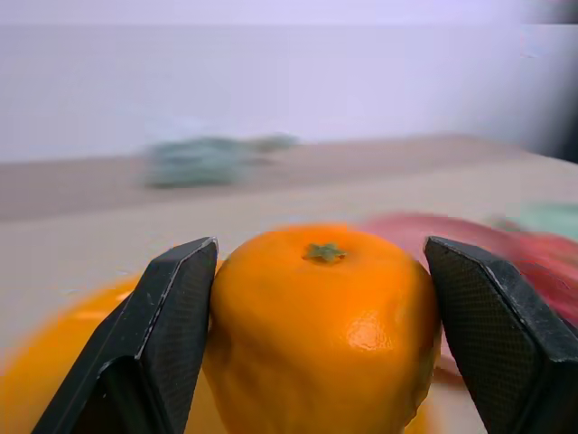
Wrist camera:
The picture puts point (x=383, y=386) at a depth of 0.071 metres.
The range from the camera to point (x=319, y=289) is 0.078 metres.
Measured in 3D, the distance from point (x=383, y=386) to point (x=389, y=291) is 0.020 metres.
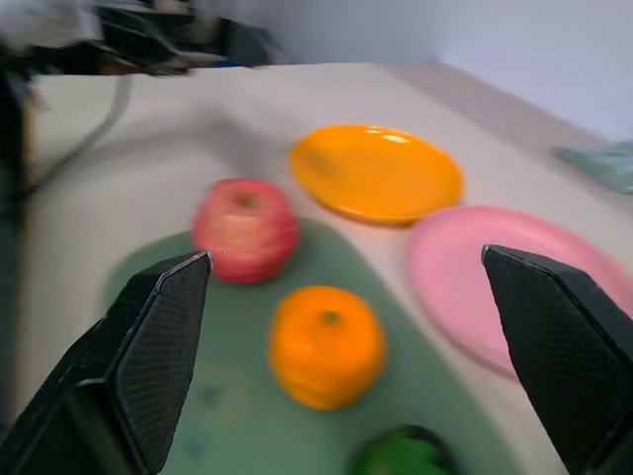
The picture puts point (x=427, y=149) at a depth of 0.485 metres.
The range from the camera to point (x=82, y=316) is 0.276 metres.
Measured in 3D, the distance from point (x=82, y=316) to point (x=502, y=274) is 0.283 metres.
